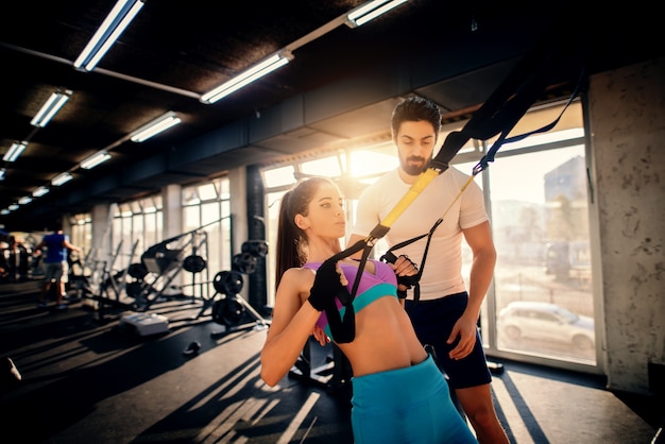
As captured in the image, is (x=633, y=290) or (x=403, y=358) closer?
(x=403, y=358)

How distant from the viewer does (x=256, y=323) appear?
18.5ft

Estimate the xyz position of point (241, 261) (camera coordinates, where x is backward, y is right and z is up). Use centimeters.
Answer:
(-544, -135, -59)

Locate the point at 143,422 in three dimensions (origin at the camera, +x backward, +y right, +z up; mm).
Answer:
(-2756, -1417, -1505)

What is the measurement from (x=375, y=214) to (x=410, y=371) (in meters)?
0.86

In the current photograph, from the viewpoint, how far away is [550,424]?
8.63 ft

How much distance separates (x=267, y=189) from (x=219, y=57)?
10.9 ft

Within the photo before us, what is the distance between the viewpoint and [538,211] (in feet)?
12.8

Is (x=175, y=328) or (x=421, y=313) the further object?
(x=175, y=328)

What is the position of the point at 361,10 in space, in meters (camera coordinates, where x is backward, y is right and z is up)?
(-2.66, 0.21, 1.54)

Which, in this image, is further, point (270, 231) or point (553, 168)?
point (270, 231)

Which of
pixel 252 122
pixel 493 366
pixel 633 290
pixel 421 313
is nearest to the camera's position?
pixel 421 313

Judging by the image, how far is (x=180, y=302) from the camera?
26.8 ft

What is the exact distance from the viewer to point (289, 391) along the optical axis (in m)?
3.26

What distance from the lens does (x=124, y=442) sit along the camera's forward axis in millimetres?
2492

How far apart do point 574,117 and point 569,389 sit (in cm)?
255

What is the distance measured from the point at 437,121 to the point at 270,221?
563cm

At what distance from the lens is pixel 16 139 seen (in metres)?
6.10

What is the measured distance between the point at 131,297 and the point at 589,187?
25.0 feet

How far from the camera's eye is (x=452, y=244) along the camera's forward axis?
1.57m

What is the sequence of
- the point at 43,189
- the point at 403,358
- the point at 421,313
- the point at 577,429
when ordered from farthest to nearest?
the point at 43,189
the point at 577,429
the point at 421,313
the point at 403,358

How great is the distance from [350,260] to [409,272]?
0.66 ft

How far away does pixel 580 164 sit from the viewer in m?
3.58
